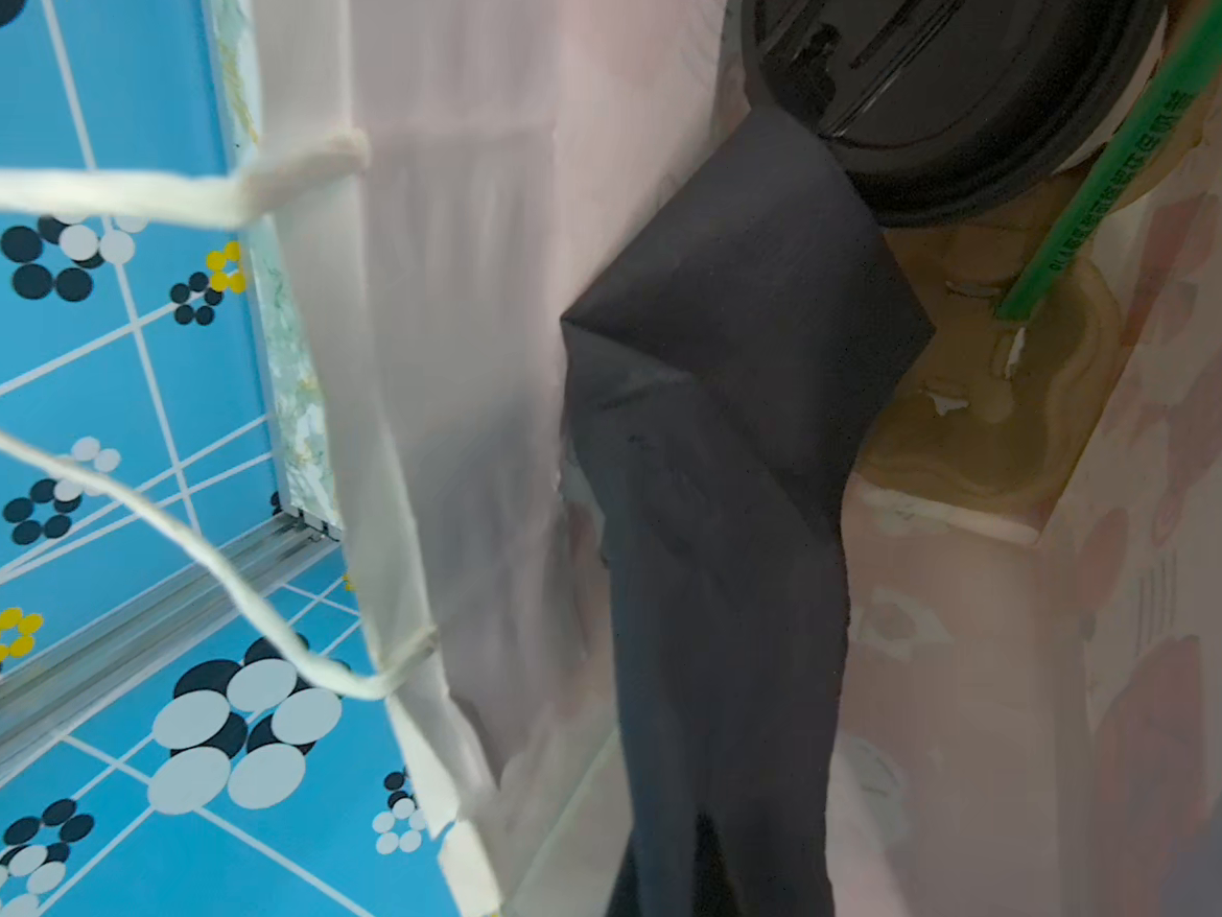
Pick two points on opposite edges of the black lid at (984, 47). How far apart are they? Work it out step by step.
Physical span ≈ 7.5 cm
Edges: (743, 47), (1145, 47)
Span in the image = 1145 − 743 = 402 px
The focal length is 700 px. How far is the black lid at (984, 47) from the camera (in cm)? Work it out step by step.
Distance from the camera = focal length × physical span / span in the image = 700 × 7.5 / 402 = 13.1 cm
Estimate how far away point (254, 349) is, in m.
0.552
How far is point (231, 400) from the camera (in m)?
0.546
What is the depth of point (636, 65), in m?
0.121
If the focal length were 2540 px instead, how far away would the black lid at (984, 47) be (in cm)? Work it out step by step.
Distance from the camera = focal length × physical span / span in the image = 2540 × 7.5 / 402 = 47.4 cm
